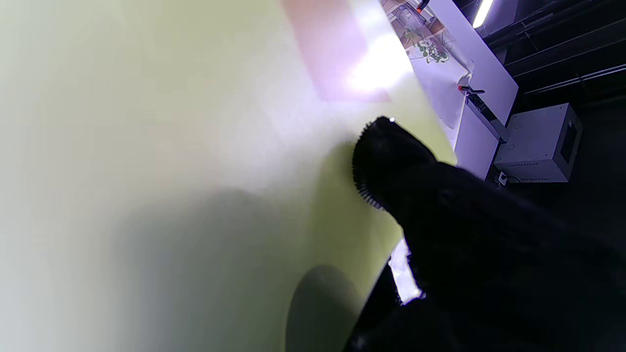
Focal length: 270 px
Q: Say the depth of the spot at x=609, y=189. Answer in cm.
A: 155.6cm
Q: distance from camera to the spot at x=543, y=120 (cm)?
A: 192.4cm
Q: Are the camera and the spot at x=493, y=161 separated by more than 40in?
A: yes
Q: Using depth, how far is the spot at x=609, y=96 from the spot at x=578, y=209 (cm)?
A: 82.7cm
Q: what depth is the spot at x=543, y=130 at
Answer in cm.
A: 187.8cm
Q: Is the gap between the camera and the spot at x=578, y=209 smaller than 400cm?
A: yes
